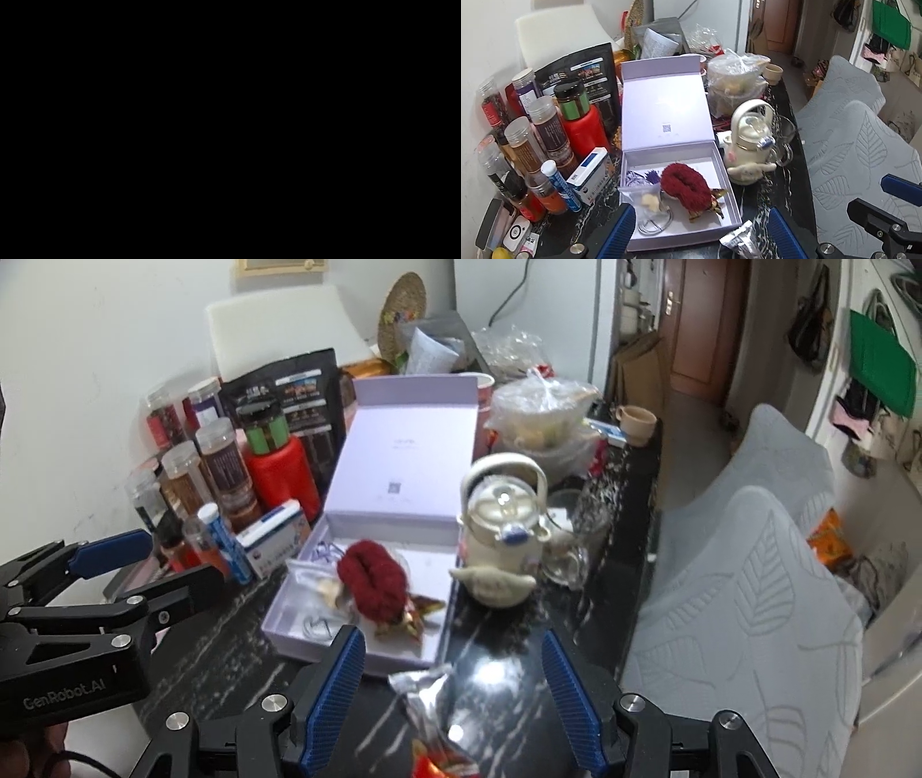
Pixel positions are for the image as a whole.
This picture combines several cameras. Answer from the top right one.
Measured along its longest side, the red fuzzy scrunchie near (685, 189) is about 0.110 metres.
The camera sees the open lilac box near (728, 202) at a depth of 0.419 metres.
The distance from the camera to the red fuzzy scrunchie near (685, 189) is 0.350 metres.
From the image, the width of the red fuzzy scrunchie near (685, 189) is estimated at 0.061 metres.
